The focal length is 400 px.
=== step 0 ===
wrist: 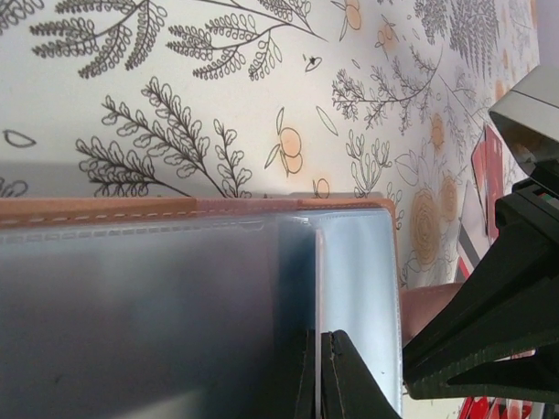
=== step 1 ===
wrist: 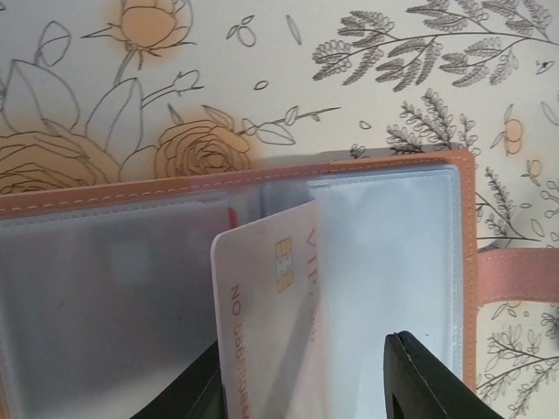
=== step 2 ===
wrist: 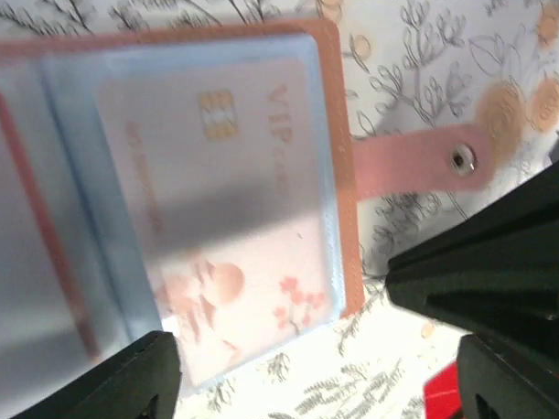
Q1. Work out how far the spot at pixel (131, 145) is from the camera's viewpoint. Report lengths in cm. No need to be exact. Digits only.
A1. 9

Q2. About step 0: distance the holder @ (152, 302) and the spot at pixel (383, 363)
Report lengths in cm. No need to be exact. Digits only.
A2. 9

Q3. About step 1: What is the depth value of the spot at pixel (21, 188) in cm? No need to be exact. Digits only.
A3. 10

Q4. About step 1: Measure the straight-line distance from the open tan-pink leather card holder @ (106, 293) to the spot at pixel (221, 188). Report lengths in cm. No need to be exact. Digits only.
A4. 4

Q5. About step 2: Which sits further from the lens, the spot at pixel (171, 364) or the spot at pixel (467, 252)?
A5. spot at pixel (467, 252)

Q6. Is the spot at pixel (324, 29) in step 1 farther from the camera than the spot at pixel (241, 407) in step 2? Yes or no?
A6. no

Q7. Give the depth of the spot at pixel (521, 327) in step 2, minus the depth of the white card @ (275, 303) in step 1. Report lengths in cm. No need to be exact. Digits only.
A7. 3

